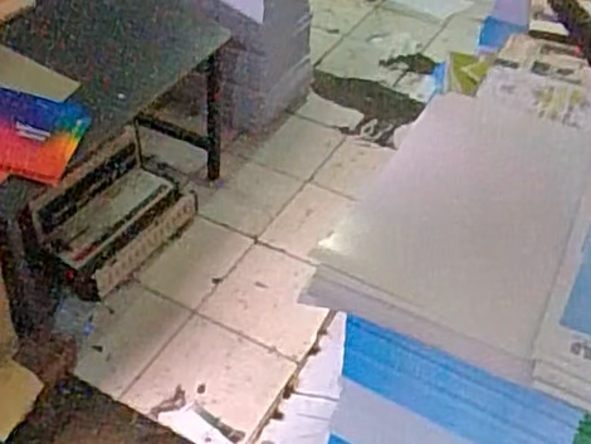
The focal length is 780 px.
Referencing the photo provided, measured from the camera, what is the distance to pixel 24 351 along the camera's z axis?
5.723ft

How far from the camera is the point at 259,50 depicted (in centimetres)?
259.2

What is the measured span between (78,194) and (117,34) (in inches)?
22.57

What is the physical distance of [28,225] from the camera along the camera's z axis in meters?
2.046

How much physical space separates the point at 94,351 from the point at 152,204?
0.505 m

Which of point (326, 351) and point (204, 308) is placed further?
point (204, 308)

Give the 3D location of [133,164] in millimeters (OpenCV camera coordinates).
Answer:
(-470, -168, 2243)

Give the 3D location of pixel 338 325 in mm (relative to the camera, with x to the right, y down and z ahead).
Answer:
(46, 109, 839)

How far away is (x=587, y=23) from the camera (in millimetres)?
1662

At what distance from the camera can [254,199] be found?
95.02 inches

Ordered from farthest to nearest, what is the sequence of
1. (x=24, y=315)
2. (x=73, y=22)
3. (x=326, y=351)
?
(x=73, y=22) → (x=24, y=315) → (x=326, y=351)

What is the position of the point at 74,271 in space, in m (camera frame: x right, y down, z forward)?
(-0.577, 0.128, 2.022)

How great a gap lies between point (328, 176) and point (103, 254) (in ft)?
2.621

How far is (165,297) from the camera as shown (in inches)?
79.67

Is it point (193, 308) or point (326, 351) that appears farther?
point (193, 308)

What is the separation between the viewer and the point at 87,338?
1.897 m

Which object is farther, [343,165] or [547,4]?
[343,165]

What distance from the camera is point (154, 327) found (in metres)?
1.943

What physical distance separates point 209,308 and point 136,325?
194mm

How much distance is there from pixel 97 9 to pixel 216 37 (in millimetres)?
381

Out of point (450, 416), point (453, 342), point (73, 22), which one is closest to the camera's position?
point (453, 342)

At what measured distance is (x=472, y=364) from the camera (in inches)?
19.82

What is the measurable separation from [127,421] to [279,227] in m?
0.812
